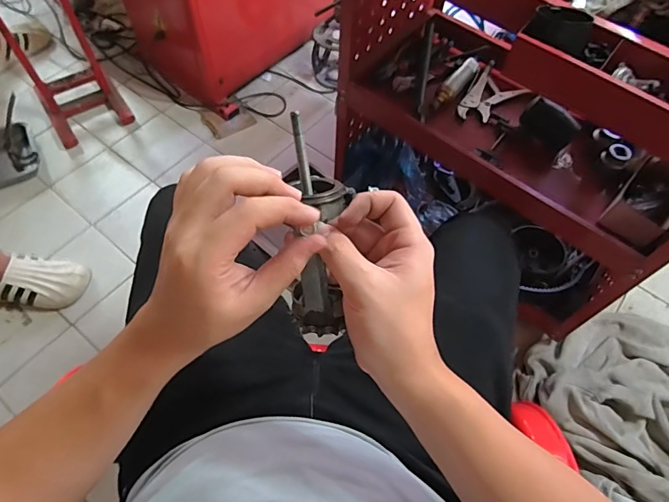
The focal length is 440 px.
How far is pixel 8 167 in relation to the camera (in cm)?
124.4

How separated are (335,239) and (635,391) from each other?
3.029 ft

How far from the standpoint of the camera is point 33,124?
1267mm

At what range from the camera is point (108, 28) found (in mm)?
1517

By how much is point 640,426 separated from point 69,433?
3.337ft

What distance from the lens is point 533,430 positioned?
1.518ft

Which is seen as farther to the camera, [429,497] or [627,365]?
[627,365]

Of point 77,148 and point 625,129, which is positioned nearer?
point 625,129

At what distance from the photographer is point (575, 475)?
0.298 metres

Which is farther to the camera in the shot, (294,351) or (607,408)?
(607,408)

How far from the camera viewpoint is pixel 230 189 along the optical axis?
24.0 cm

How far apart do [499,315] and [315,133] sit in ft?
3.040

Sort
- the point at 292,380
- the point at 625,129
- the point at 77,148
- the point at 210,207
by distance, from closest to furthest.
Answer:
1. the point at 210,207
2. the point at 292,380
3. the point at 625,129
4. the point at 77,148

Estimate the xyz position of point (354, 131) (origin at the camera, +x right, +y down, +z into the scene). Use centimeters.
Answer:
(5.0, -29.5, 108.5)

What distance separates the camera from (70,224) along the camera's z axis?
1.139m

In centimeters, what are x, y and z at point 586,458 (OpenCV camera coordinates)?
(49.4, 40.6, 86.2)

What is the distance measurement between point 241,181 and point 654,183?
82.0cm

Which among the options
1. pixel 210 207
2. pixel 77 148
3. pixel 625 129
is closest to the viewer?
pixel 210 207

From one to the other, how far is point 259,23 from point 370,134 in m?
0.603

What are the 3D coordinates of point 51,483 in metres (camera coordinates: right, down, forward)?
(-0.188, 0.154, 0.293)

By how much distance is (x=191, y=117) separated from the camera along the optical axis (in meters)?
1.358

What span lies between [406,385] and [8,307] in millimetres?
1123

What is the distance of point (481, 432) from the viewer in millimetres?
280
